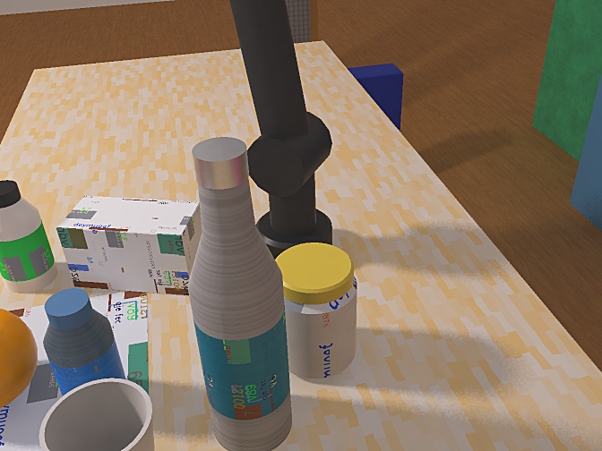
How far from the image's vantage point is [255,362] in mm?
387

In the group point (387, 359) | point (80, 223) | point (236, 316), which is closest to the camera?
point (236, 316)

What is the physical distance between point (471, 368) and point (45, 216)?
1.679 ft

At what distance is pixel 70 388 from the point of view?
1.460 ft

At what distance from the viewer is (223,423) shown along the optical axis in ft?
1.392

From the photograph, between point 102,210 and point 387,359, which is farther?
point 102,210

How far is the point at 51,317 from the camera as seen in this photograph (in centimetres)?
41.9

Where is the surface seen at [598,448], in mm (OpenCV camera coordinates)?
(213, 160, 431)

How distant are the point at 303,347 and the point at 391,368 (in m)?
0.083

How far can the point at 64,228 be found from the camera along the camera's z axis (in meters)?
0.565

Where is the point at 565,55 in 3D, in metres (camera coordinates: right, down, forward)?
(0.984, -0.634, 2.245)

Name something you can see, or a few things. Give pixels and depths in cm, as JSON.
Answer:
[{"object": "bottle", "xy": [238, 306], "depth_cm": 35.9}, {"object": "jar", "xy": [319, 309], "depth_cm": 44.9}, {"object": "box", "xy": [132, 243], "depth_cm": 56.2}]

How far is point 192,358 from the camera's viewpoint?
0.519 metres

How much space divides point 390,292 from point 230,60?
73.3 centimetres

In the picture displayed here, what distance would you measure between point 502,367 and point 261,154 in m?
0.277

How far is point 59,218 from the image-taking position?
0.713 meters

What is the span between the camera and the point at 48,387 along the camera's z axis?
498mm

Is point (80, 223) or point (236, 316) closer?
point (236, 316)
